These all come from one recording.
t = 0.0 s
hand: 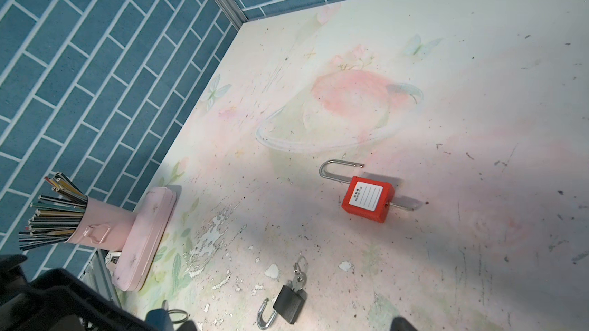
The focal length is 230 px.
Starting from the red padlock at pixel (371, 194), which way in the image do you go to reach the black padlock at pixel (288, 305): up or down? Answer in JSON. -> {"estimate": "down"}
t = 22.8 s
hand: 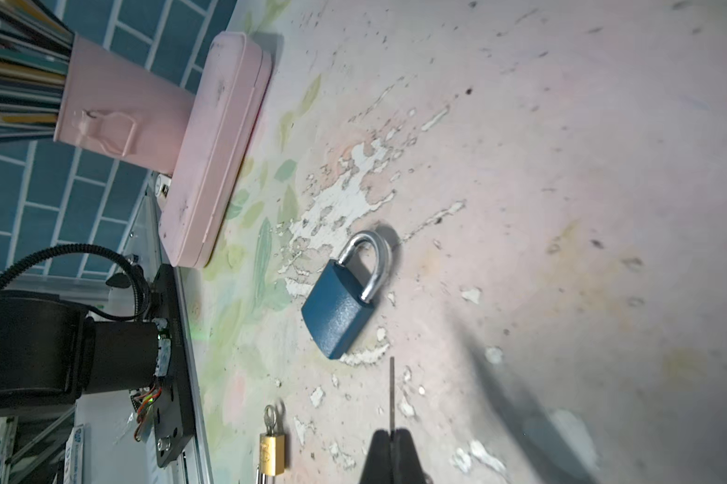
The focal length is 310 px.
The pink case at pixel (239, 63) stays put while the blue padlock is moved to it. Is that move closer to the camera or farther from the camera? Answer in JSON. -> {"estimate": "farther"}
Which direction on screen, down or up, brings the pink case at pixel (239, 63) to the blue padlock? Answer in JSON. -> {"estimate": "down"}
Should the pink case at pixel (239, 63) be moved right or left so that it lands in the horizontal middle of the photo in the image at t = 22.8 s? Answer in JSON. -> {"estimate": "right"}
